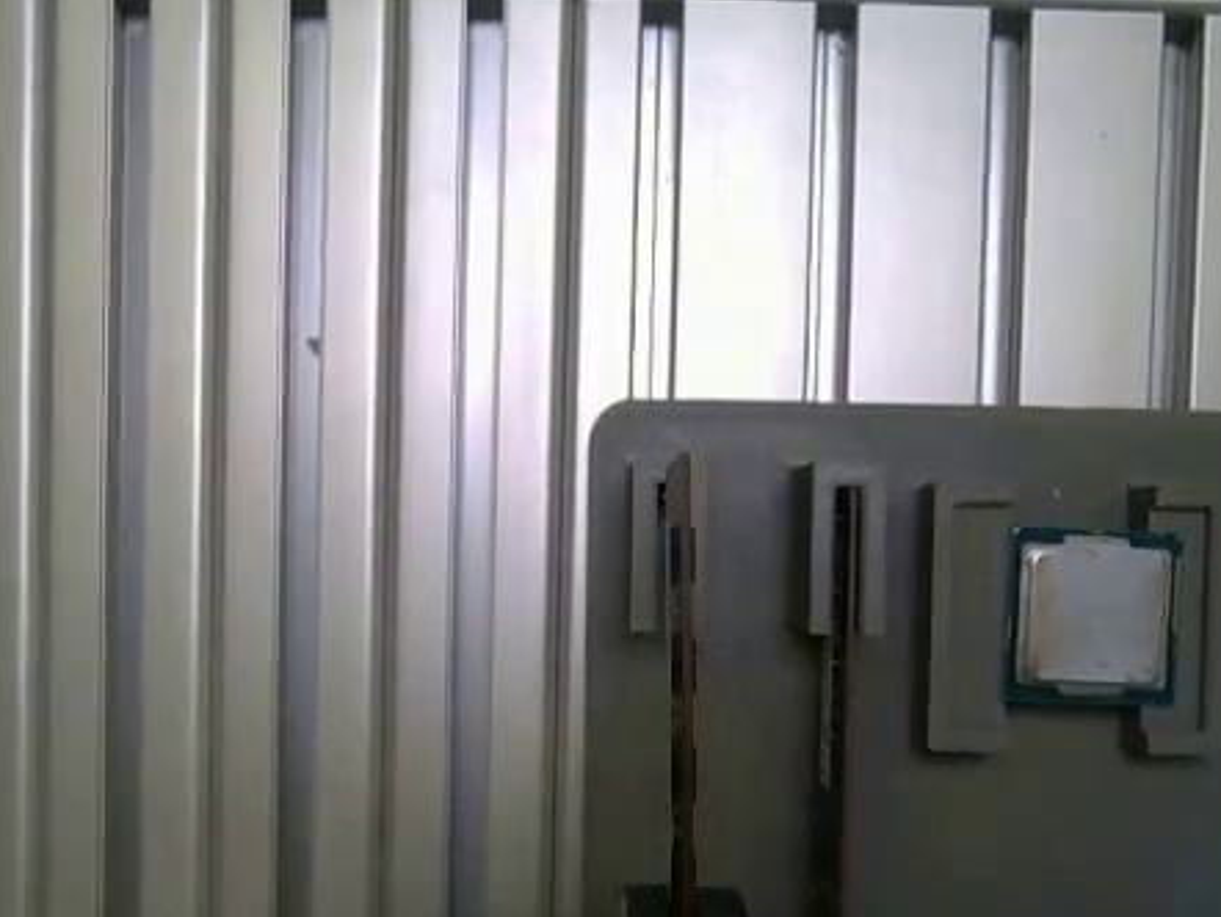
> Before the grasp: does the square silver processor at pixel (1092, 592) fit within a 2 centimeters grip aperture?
no
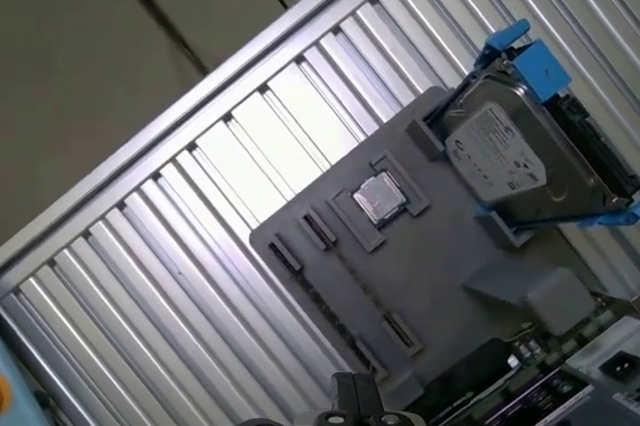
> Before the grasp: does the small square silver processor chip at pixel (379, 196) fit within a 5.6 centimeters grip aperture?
yes
